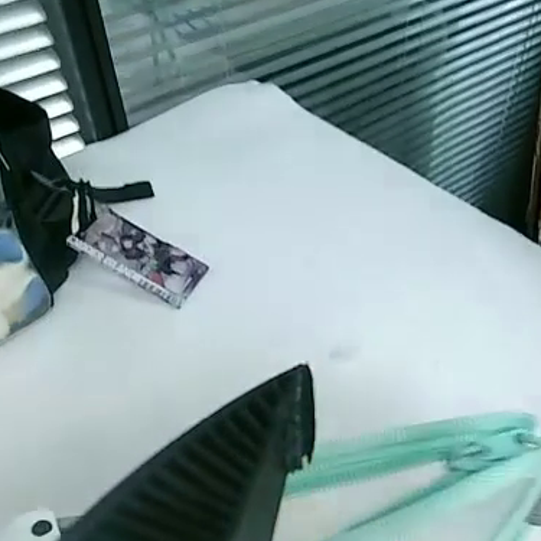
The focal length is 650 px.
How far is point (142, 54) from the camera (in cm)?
66.8
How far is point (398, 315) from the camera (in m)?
0.501
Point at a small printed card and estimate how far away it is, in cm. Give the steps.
Location: (162, 269)
Edges: (88, 226), (194, 287)
Span in pixels = sqrt((194 - 88)**2 + (287 - 226)**2) = 122 px
Real span ~ 9.3 cm
Depth = focal length * real span / span in pixels = 650 * 9.3 / 122 = 49.5 cm
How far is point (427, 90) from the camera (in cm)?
100.1
